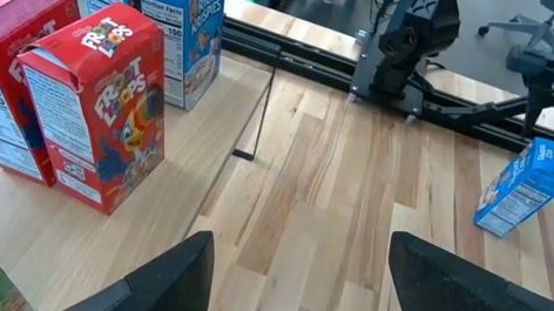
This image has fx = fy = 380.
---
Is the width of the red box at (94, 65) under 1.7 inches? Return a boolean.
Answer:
False
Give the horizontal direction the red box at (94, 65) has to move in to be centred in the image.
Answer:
Right.
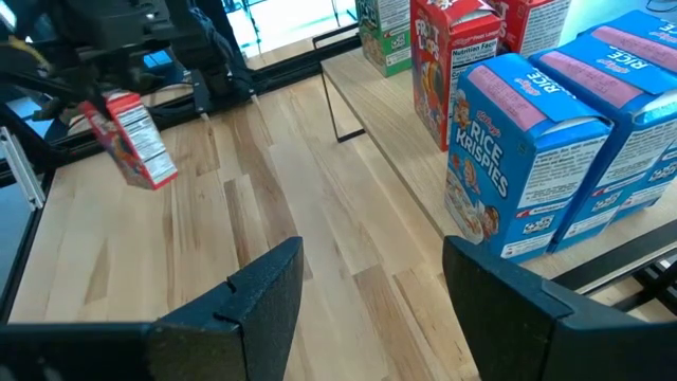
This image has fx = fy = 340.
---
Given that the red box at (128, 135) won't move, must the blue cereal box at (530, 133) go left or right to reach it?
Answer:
Left.
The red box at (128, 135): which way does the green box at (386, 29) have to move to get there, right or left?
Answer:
Left.
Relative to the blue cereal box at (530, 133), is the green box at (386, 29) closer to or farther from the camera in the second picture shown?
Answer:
Farther.
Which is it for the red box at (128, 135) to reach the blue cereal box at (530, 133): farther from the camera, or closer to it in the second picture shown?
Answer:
Closer.
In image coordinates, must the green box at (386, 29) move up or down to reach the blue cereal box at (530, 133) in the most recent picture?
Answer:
Down.
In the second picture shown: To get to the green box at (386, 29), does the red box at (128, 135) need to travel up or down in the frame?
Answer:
Up.
